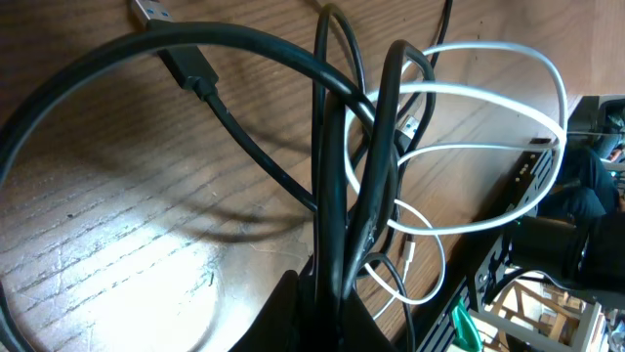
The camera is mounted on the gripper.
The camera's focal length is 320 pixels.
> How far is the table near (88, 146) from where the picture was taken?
About 0.116 m.
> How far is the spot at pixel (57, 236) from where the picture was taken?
About 0.114 m.
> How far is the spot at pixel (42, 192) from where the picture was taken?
About 0.109 m.
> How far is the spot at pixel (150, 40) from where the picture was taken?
About 0.095 m.
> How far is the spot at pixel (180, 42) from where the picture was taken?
About 0.094 m.
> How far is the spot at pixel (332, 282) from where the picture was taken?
About 0.072 m.
